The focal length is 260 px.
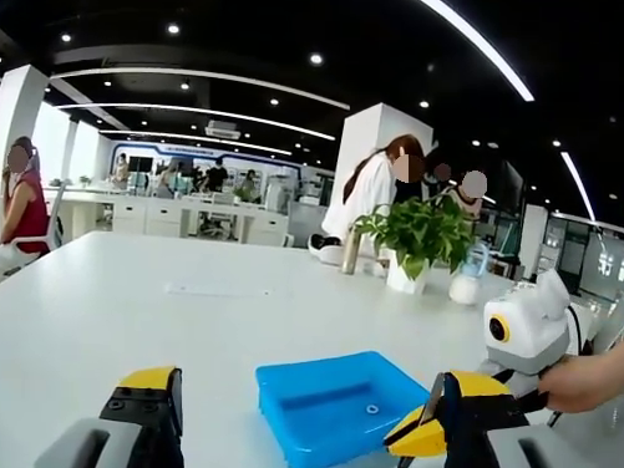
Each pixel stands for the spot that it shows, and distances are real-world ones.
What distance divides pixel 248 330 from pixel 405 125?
324.8 cm

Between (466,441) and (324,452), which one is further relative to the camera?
(324,452)

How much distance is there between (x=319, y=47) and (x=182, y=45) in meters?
1.62

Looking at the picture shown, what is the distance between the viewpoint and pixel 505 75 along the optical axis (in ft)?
4.63

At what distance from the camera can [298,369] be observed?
0.880ft

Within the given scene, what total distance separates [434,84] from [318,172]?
314.2 cm

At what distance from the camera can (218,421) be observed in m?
0.21

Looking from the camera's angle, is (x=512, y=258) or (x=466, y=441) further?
(x=512, y=258)

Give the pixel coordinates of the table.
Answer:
[90,335]

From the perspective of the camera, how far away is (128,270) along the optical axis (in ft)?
1.80

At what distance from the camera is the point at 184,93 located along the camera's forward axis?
3589 mm

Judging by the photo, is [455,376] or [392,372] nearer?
[455,376]

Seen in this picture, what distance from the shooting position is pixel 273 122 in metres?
4.64

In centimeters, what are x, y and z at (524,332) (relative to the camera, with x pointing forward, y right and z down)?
(14.2, 16.5, 7.4)

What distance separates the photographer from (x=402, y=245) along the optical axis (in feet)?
2.41

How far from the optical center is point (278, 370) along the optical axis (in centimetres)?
25.7

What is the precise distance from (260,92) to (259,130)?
1.34 m

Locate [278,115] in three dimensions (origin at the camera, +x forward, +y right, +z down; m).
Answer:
(4.506, -0.627, -2.218)
